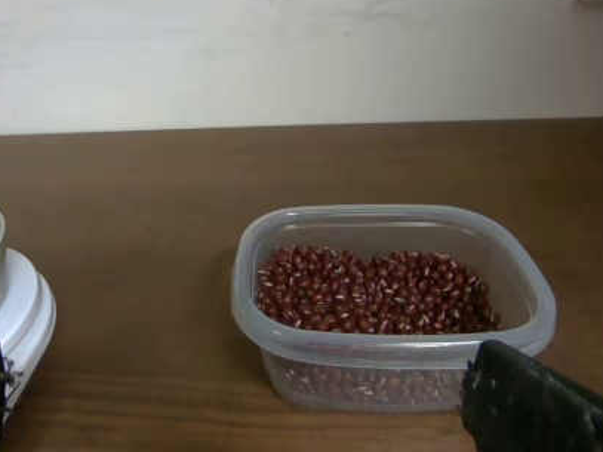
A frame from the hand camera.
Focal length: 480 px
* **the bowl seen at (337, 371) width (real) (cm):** 16
